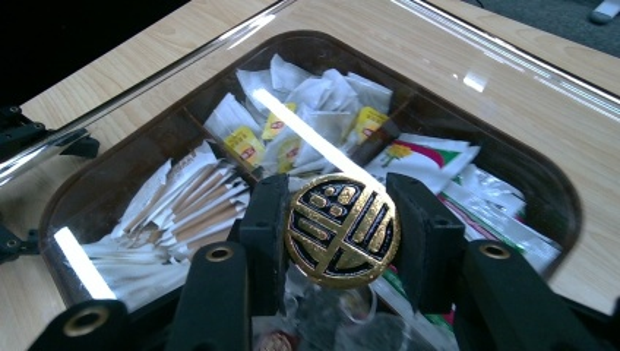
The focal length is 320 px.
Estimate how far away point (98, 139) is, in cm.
32.1
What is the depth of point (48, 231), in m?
0.203
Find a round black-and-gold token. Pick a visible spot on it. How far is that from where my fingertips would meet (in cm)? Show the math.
Where the fingertips would meet: at (334, 199), depth ≈ 11.2 cm
Round black-and-gold token: at (342, 230), depth ≈ 8.8 cm
Ahead = object depth − fingertip depth = 8.8 − 11.2 = -2.4 cm
Right of the fingertips ≈ 0.0 cm
Down from the fingertips ≈ 0.7 cm
Straight-line distance = √(ahead² + right² + down²) = √((-2.4)² + 0.0² + 0.7²) = 2.5 cm
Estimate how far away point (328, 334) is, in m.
0.161
